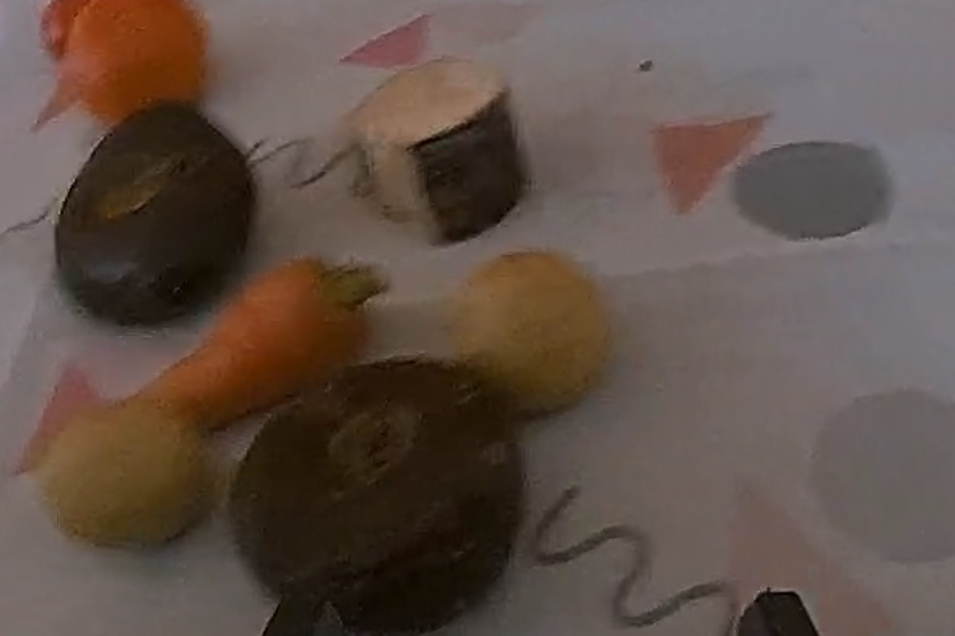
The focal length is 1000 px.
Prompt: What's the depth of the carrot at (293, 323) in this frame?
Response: Approx. 16.5 cm

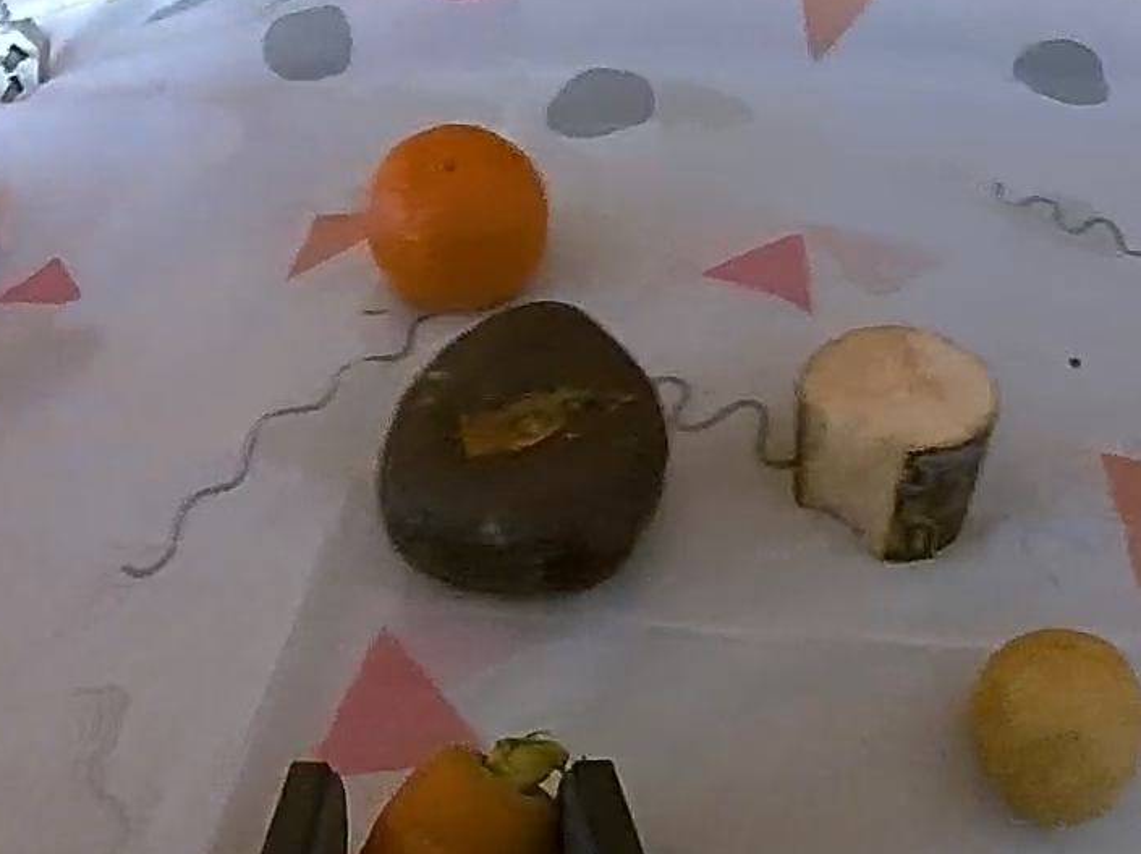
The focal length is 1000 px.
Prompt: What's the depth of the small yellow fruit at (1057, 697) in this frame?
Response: Approx. 10.8 cm

